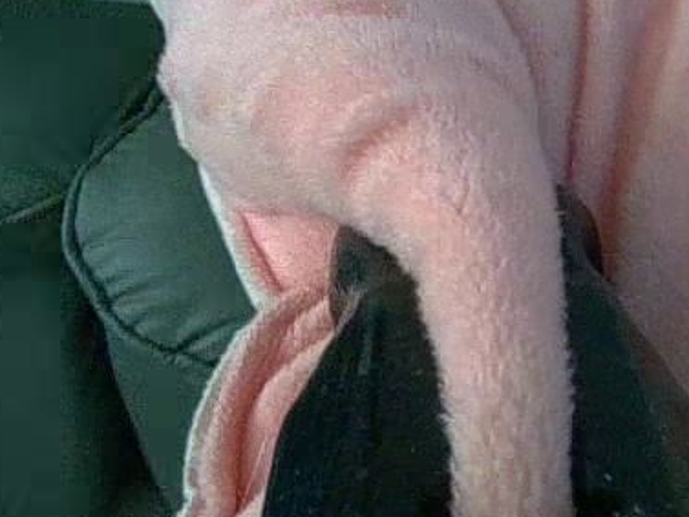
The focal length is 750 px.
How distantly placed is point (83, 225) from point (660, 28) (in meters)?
0.363

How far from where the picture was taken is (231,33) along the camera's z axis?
9.2 cm

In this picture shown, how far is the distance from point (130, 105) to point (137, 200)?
0.081 meters

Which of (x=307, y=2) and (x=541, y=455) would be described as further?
(x=307, y=2)

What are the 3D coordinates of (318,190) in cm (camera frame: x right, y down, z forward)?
(-0.2, -0.7, 7.8)

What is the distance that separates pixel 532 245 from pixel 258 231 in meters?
0.062

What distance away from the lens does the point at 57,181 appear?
437mm

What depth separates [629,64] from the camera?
0.103 metres

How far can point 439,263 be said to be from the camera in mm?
62

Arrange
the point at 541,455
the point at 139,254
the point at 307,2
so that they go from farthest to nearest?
the point at 139,254, the point at 307,2, the point at 541,455

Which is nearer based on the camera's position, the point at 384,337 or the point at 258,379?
the point at 384,337

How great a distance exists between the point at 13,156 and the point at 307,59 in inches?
16.56

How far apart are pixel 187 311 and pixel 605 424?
1.121 ft

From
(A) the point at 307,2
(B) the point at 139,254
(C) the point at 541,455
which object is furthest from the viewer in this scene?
(B) the point at 139,254

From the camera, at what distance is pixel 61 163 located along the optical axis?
445 millimetres

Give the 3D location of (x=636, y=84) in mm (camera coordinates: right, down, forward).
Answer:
(43, -25, 103)

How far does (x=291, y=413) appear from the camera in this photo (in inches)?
2.77

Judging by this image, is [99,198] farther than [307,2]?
Yes

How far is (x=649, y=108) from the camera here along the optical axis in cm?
10.2

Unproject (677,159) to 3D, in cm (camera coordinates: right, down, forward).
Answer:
(4.6, -1.3, 9.8)

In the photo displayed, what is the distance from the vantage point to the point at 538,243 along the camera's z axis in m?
0.063

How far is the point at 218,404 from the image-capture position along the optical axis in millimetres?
103
